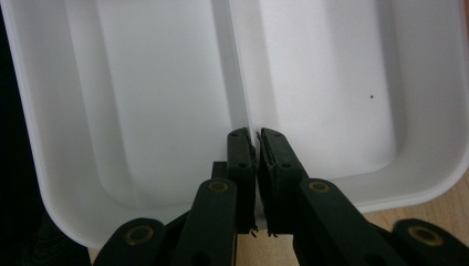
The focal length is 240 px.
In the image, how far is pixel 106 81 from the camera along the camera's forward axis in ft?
0.488

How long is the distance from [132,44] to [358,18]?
0.440 feet

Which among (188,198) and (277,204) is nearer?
(277,204)

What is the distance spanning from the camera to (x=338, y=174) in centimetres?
15.1

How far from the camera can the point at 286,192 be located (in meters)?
0.076

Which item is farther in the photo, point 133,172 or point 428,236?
point 133,172

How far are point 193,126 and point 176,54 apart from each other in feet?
0.143

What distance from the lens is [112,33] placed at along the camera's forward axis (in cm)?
14.4

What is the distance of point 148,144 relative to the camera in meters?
0.153

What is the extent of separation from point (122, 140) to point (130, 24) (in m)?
0.070

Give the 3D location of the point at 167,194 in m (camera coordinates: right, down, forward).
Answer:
(-0.043, 0.040, 0.156)

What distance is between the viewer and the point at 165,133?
152mm

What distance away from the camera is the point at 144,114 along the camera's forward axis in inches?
5.96

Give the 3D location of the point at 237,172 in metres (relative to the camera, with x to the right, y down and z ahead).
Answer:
(0.001, 0.013, 0.078)

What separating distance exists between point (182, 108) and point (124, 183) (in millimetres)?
61

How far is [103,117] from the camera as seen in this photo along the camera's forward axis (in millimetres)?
150
